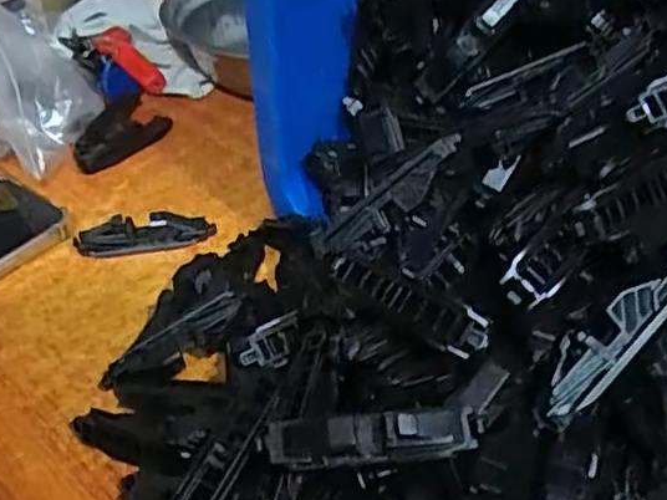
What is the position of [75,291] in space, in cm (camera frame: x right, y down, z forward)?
(-14.5, 2.3, 42.9)

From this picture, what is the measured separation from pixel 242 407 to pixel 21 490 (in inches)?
4.23

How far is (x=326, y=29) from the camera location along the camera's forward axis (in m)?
0.411

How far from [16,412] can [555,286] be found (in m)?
0.251

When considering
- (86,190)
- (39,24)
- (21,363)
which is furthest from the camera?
(39,24)

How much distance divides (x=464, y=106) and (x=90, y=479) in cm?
24.7

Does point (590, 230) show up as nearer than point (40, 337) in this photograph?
Yes

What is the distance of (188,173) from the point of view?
52.0 centimetres

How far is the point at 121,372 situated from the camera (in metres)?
0.363

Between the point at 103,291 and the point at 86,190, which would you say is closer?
the point at 103,291

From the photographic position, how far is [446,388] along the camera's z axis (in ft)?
0.988

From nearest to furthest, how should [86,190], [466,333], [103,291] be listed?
1. [466,333]
2. [103,291]
3. [86,190]

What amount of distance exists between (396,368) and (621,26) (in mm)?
204

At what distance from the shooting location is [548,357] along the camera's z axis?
0.930 ft

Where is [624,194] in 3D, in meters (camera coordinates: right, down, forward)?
(0.110, -0.021, 0.300)

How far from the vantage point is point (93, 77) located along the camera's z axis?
592 mm

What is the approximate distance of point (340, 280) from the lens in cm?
33.1

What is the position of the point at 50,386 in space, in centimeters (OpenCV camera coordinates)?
(-14.0, 6.7, 37.7)

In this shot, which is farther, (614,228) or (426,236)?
(426,236)

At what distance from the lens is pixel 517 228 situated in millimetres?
329

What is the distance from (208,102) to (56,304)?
23.2 centimetres

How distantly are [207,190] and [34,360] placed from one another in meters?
0.165

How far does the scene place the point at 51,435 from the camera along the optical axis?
351 mm
